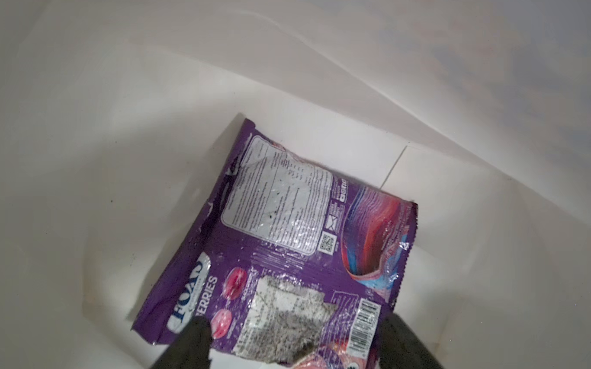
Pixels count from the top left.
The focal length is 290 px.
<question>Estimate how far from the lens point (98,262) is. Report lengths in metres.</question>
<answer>about 0.183 m</answer>
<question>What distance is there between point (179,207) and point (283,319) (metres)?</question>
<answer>about 0.104 m</answer>
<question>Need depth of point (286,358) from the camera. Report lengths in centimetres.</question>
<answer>about 21.0 cm</answer>
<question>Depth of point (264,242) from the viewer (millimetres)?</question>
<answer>about 209 mm</answer>
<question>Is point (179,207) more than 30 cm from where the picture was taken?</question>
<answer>no</answer>
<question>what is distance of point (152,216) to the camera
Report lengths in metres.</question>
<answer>about 0.198 m</answer>
